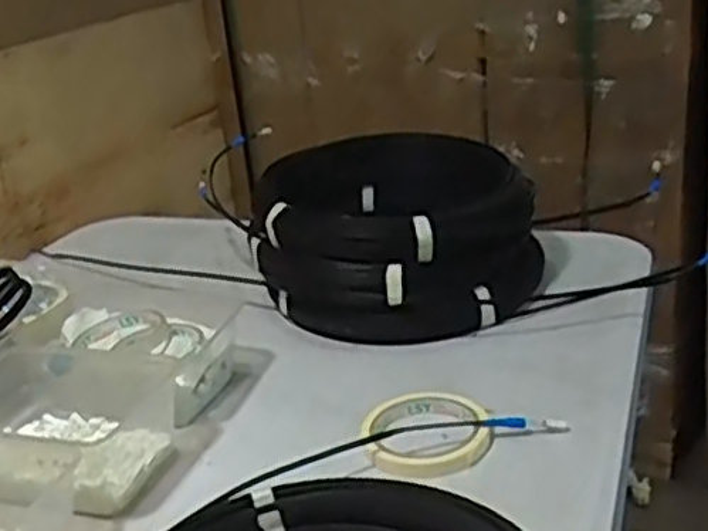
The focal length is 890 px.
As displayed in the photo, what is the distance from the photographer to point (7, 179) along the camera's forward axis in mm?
1245

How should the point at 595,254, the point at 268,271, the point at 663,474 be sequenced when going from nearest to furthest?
the point at 268,271 → the point at 595,254 → the point at 663,474

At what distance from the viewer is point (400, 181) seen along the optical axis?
37.93 inches

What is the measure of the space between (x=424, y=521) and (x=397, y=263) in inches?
10.97

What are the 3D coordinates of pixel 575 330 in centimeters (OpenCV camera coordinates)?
(19.8, 5.8, 79.9)

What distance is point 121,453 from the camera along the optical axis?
66.8 centimetres

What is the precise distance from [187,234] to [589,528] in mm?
691

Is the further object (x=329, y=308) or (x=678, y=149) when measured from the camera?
(x=678, y=149)

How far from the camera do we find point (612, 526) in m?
0.579

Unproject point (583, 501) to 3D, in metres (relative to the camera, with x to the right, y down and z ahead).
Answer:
(0.157, 0.162, 0.611)

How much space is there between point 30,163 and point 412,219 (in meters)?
0.723

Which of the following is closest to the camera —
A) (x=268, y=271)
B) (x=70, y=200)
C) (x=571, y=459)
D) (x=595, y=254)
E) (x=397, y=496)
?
(x=397, y=496)

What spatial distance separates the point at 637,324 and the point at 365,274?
0.817 feet

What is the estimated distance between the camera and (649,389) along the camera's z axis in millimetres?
1636

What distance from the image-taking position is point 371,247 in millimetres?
777

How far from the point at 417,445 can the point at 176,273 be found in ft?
1.300

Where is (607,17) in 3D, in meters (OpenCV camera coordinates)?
(0.404, -0.394, 1.419)

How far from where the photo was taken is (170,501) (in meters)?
0.644

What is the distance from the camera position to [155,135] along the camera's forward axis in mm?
1592

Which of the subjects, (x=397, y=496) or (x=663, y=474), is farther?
(x=663, y=474)

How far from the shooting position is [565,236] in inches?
39.13

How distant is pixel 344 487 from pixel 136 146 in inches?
43.10

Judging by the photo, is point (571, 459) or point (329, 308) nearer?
point (571, 459)
